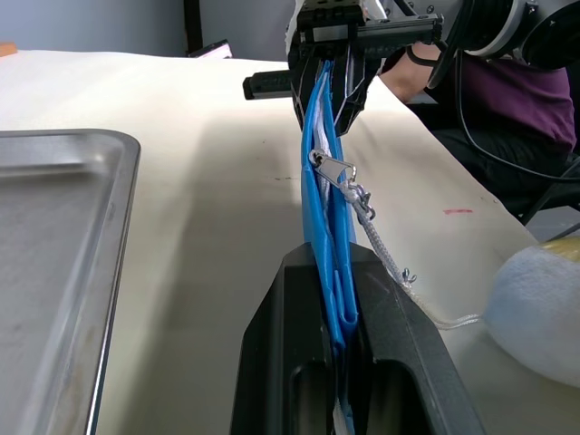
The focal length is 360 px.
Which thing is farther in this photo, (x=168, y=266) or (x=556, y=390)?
(x=168, y=266)

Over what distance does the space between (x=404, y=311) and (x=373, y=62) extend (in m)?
0.166

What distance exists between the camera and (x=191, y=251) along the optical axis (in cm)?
20.0

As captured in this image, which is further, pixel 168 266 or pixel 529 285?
pixel 168 266

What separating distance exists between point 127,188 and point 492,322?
0.627ft

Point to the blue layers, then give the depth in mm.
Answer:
(322,181), 94 mm

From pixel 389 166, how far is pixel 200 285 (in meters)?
0.192

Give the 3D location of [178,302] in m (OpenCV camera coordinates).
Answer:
(-0.055, 0.040, 0.169)

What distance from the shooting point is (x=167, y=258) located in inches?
7.70

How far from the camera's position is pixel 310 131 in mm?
114

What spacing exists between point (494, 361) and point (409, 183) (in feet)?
0.513

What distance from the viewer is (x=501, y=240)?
219 mm

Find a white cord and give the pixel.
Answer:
(377, 241)

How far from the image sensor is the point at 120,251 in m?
0.154

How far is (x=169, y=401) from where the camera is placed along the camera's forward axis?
130 mm

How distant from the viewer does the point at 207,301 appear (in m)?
0.170

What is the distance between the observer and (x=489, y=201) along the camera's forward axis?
0.850 feet

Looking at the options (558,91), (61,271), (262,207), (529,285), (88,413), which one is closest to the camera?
(88,413)

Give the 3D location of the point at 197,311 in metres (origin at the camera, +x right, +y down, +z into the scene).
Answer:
(-0.044, 0.043, 0.164)
